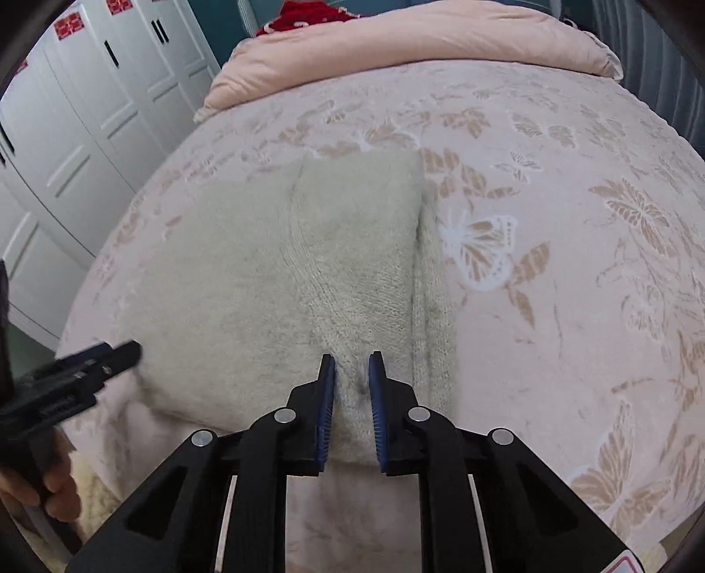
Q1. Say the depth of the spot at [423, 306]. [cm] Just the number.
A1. 17.9

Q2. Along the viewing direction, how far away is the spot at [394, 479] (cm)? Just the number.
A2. 13.6

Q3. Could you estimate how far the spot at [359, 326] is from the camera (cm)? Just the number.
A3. 13.5

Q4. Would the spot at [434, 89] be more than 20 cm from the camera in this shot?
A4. yes

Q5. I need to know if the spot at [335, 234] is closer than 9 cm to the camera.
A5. no

